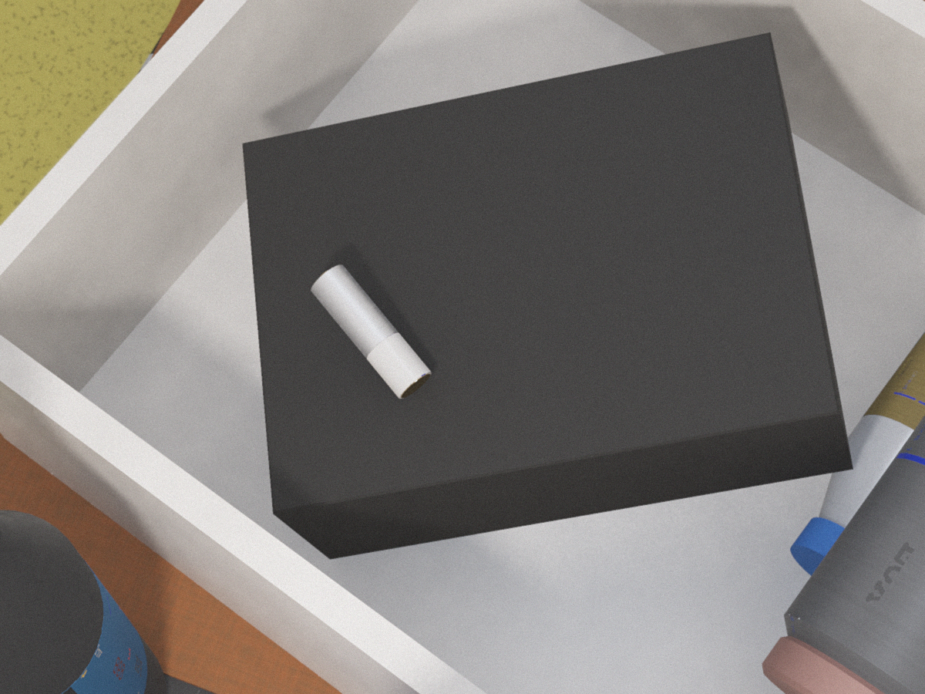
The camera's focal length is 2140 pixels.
The picture puts the box at (544,303) at a depth of 29.3in.
Along the camera's viewing axis, point (364,218) is 30.3in out.
Judging by eye, the battery at (371,331) is 28.9in from the camera.
The real-world distance between the battery at (371,331) and the box at (544,303) is approximately 2.4in.
The distance between the lens and point (820,257) is 33.2in.
The distance between the camera and point (543,283) comes out to 29.4in.
Judging by eye, point (577,658) is 31.0in from the camera.
